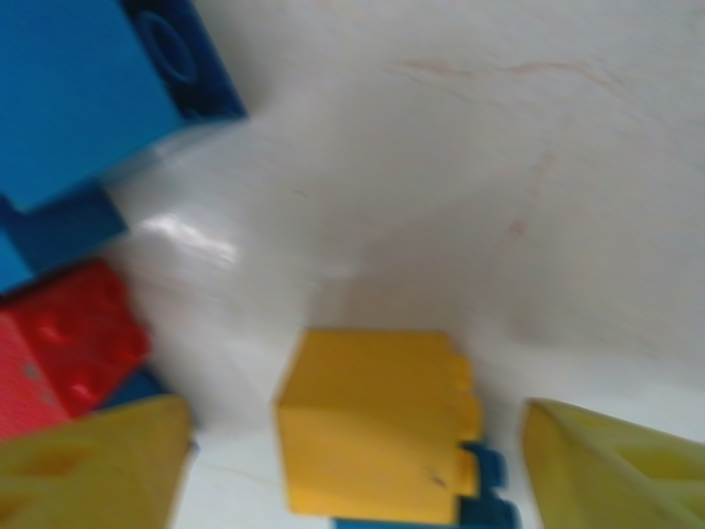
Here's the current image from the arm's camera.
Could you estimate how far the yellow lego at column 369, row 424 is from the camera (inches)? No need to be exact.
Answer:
3 inches.
